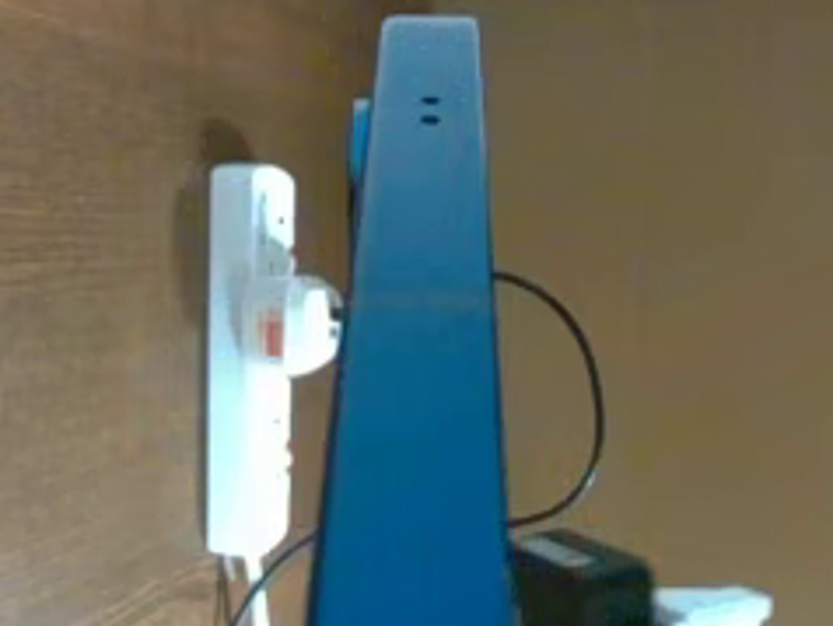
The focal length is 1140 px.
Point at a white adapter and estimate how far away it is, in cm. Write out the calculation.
Location: (271, 306)
Opposite edges: (273, 166), (273, 547)
Apparent size = 547 - 166 = 381 px
Actual size: about 20.7 cm
Depth = focal length * actual size / apparent size = 1140 * 20.7 / 381 = 61.9 cm
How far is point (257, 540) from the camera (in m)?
0.626
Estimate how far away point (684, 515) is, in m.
0.927
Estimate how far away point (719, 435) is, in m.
0.911
